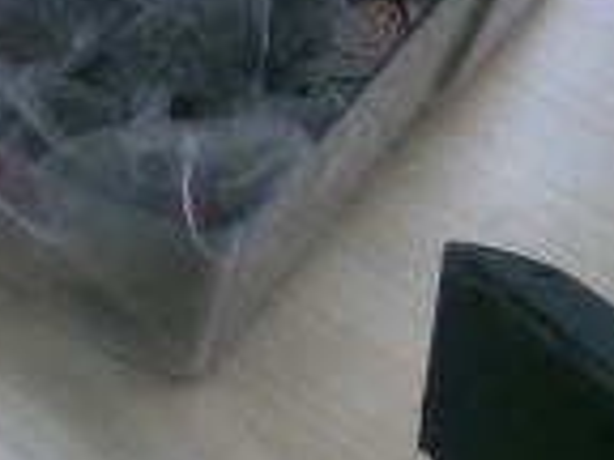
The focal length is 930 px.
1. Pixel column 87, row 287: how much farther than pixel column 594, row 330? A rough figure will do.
Approximately 4 inches.
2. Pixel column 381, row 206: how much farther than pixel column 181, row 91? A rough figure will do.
Approximately 3 inches.
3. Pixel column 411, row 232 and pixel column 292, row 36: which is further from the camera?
Pixel column 411, row 232, it's more distant.
